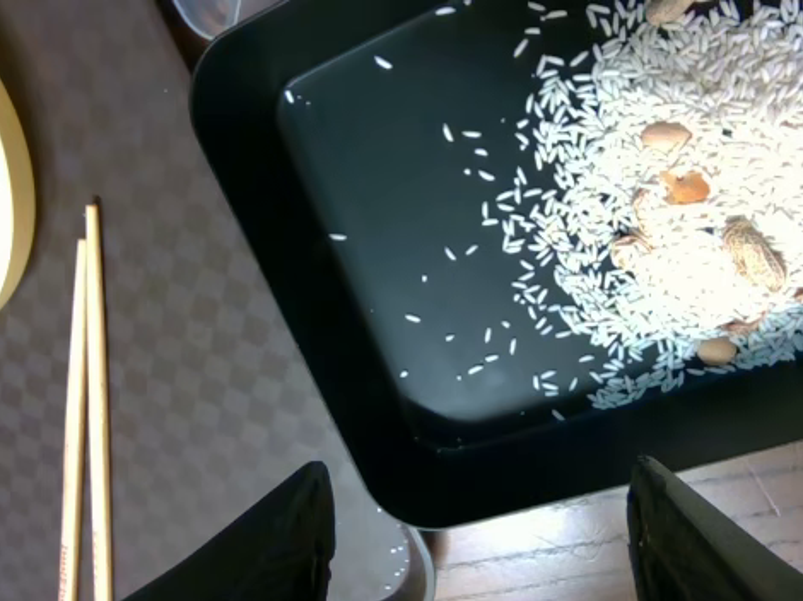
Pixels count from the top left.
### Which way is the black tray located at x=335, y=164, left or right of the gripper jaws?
left

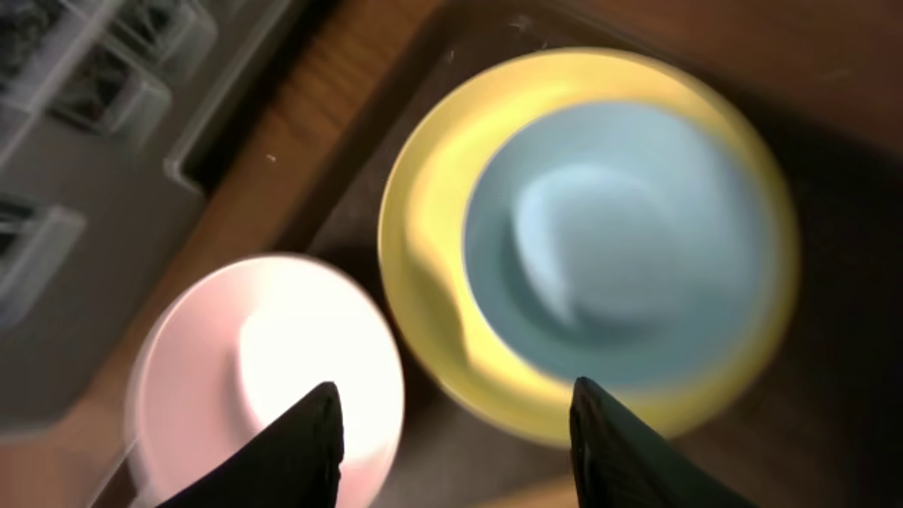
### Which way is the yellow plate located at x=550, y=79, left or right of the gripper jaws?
right

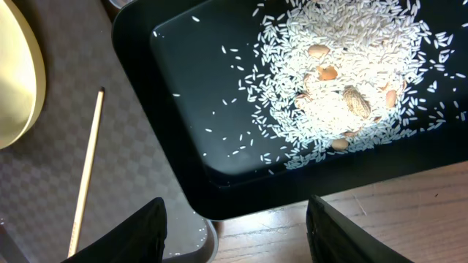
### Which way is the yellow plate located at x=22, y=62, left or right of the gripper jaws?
left

